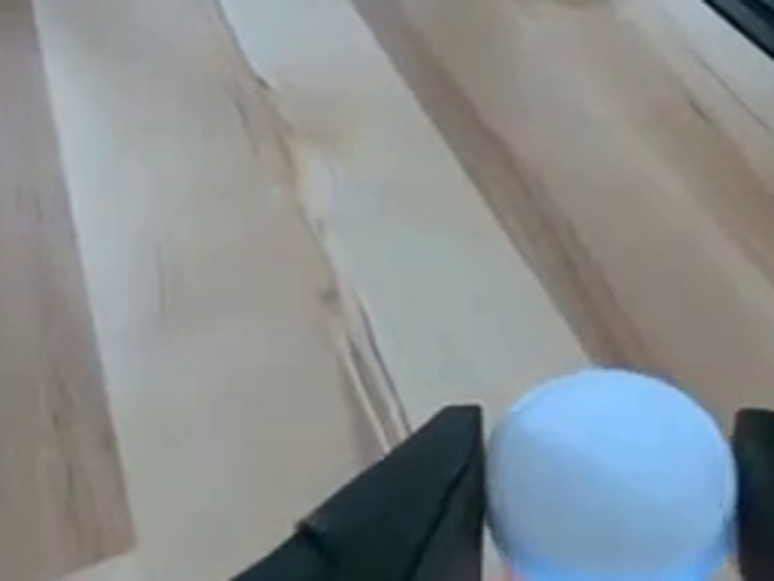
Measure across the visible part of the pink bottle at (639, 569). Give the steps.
True size ≈ 2.1 cm
Opposite edges: (508, 580), (722, 563)
Size in the image = √((722 − 508)² + (580 − 563)²) = 215 px
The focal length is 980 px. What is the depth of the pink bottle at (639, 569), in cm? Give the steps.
Depth = focal length × true size / size in the image = 980 × 2.1 / 215 = 9.6 cm
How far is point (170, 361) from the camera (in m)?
0.191
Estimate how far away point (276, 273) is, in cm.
20.8
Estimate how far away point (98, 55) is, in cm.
27.4
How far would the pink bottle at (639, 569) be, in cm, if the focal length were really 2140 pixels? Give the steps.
Depth = focal length × true size / size in the image = 2140 × 2.1 / 215 = 20.9 cm
